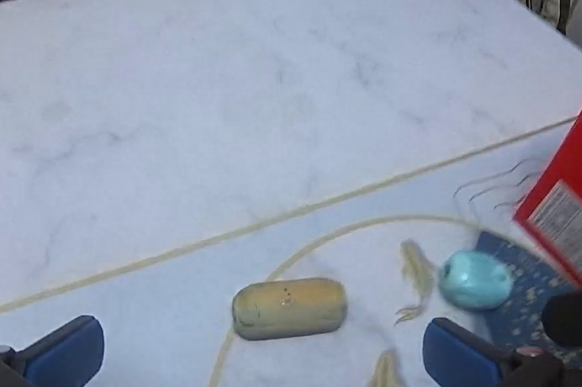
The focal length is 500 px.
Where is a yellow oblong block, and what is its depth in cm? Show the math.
Pixel: (289, 308)
Edges: (231, 313), (347, 303)
Size in the image = √((347 - 231)² + (313 - 303)²) = 116 px
Physical size ≈ 5.3 cm
Depth = focal length · physical size / size in the image = 500 · 5.3 / 116 = 22.8 cm
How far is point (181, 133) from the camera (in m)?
0.296
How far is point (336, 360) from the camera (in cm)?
21.7
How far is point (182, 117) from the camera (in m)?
0.305
